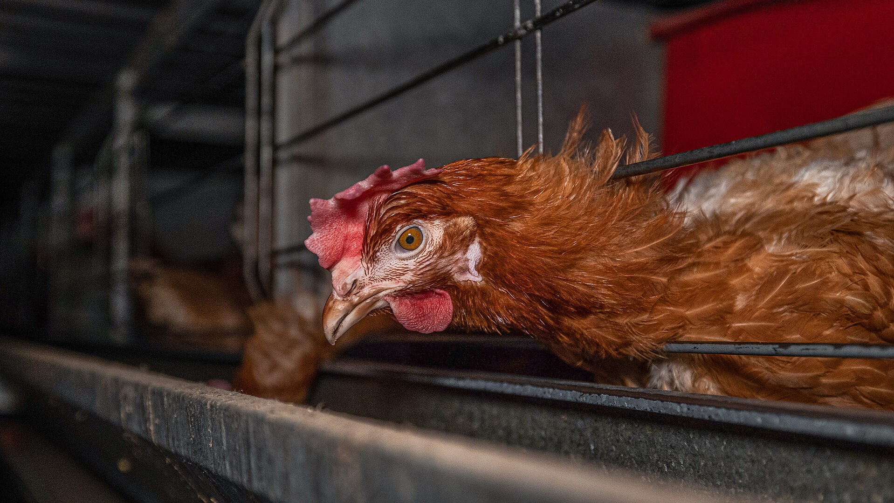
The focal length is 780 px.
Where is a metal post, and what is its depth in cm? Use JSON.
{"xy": [122, 206], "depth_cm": 108.8}
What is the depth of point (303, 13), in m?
0.64
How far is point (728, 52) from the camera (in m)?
0.85
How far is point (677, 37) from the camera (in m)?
0.94
